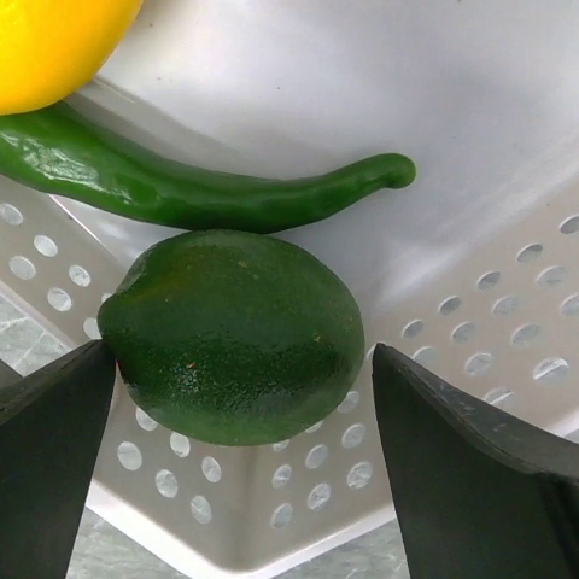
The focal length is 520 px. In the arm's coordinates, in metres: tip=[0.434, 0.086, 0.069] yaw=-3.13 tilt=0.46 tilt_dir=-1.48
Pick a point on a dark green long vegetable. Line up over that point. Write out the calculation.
Dark green long vegetable: pixel (46, 147)
Spot straight below the gripper: (242, 353)
Error right in the image ≈ -0.056 m
Error up in the image ≈ 0.054 m
Image right, in the arm's axes = (cos(yaw), sin(yaw)) = (cos(-3.13), sin(-3.13)) = (-1.000, -0.012)
Image up, in the arm's axes = (-sin(yaw), cos(yaw)) = (0.012, -1.000)
Move = error right × image right + error up × image up = -0.056 × (-1.000, -0.012) + 0.054 × (0.012, -1.000) = (0.057, -0.053) m
New position = tip + move = (0.434, 0.086) + (0.057, -0.053) = (0.491, 0.033) m
Length of the move = √(0.057² + (-0.053)²) = 0.078 m
Lined up before the move (within 0.02 m)? 0.078 ≥ 0.02, so no
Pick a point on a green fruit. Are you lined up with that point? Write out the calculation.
Green fruit: pixel (232, 328)
Spot straight below the gripper: (242, 353)
Error right in the image ≈ -0.002 m
Error up in the image ≈ 0.015 m
Image right, in the arm's axes = (cos(yaw), sin(yaw)) = (cos(-3.13), sin(-3.13)) = (-1.000, -0.012)
Image up, in the arm's axes = (-sin(yaw), cos(yaw)) = (0.012, -1.000)
Move = error right × image right + error up × image up = -0.002 × (-1.000, -0.012) + 0.015 × (0.012, -1.000) = (0.002, -0.015) m
New position = tip + move = (0.434, 0.086) + (0.002, -0.015) = (0.436, 0.071) m
Length of the move = √(0.002² + (-0.015)²) = 0.015 m
Lined up (within 0.02 m)? 0.015 < 0.02, so yes
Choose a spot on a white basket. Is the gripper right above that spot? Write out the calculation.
White basket: pixel (561, 270)
Spot straight below the gripper: (242, 353)
Error right in the image ≈ 0.094 m
Error up in the image ≈ 0.020 m
Image right, in the arm's axes = (cos(yaw), sin(yaw)) = (cos(-3.13), sin(-3.13)) = (-1.000, -0.012)
Image up, in the arm's axes = (-sin(yaw), cos(yaw)) = (0.012, -1.000)
Move = error right × image right + error up × image up = 0.094 × (-1.000, -0.012) + 0.020 × (0.012, -1.000) = (-0.094, -0.021) m
New position = tip + move = (0.434, 0.086) + (-0.094, -0.021) = (0.340, 0.065) m
Length of the move = √((-0.094)² + (-0.021)²) = 0.096 m
Lined up (within 0.02 m)? 0.096 ≥ 0.02, so no
